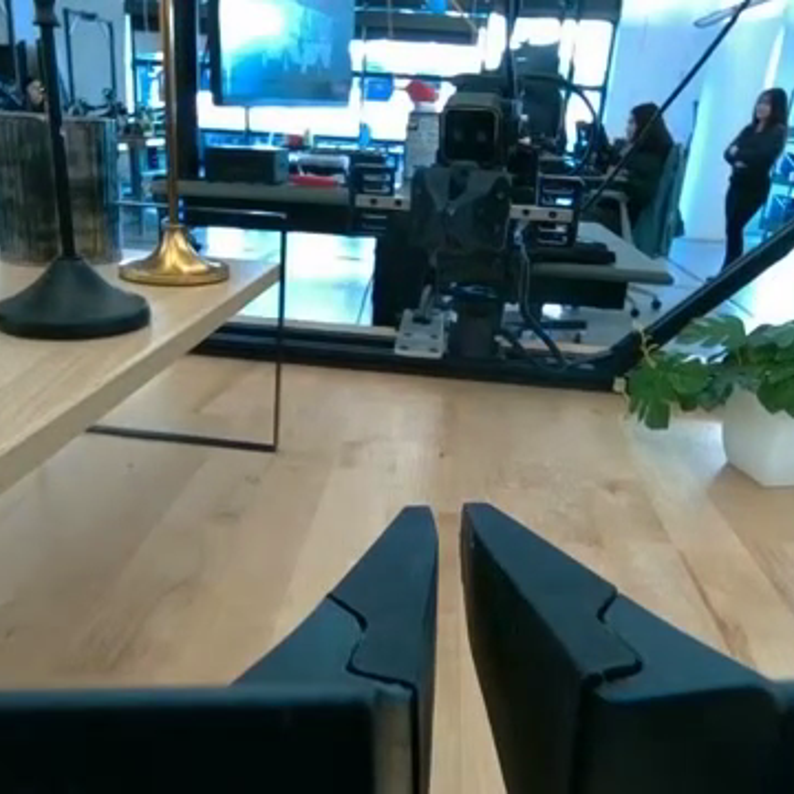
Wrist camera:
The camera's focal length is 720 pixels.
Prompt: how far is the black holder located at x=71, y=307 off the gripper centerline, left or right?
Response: 144 mm left or so.

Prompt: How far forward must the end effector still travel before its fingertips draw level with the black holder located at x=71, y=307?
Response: About 211 mm along the axis.

